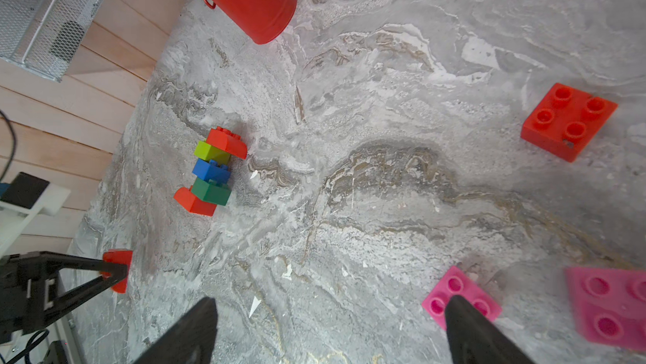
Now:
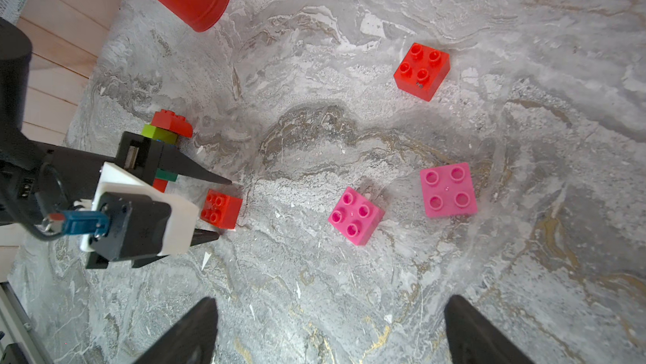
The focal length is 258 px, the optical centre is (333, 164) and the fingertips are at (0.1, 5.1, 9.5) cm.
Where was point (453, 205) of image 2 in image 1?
[641, 338]
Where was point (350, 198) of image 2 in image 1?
[459, 285]
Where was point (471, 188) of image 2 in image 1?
out of view
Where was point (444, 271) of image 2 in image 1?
out of view
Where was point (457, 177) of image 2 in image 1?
out of view
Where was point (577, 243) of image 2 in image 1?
out of view
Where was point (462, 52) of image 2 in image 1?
[627, 100]
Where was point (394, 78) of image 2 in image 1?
[520, 126]
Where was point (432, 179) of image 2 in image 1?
[601, 289]
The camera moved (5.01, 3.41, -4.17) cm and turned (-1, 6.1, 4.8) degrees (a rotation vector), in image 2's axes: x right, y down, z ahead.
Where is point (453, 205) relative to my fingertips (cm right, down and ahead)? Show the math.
In image 1: (641, 338)
Lens distortion: small
Corrected for the turn = (641, 338) rotated by (1, -6.1, -4.8) degrees = (590, 291)
Shift in x = 590 - 453 = 137 px
Pixels from centre = 590 - 333 = 257 px
Depth = (focal length * move right - pixels from centre * move ahead) / shift = (258 * 5.01 - 257 * (-4.17)) / 137 = (1292.58 - (-1071.69)) / 137 = 2364.27 / 137 = 17.3 cm
Right of the camera: about 8.0 cm
Down from the camera: about 2.5 cm
Offset = (right, down, depth) - fingertips = (8.0, 2.5, 17.3) - (0.1, 5.1, 9.5) = (7.9, -2.6, 7.8) cm
Between the fingers? no
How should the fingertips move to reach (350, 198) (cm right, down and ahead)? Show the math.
In image 1: (459, 285)
Lens distortion: small
Corrected for the turn = (459, 285) rotated by (1, -6.1, -4.8) degrees = (435, 265)
Shift in x = 435 - 350 = 85 px
Pixels from centre = 435 - 333 = 102 px
Depth = (focal length * move right - pixels from centre * move ahead) / shift = (258 * 5.01 - 102 * (-4.17)) / 85 = (1292.58 - (-425.34)) / 85 = 1717.92 / 85 = 20.2 cm
Right of the camera: about 1.4 cm
Down from the camera: about 2.5 cm
Offset = (right, down, depth) - fingertips = (1.4, 2.5, 20.2) - (0.1, 5.1, 9.5) = (1.3, -2.6, 10.7) cm
Between the fingers? no
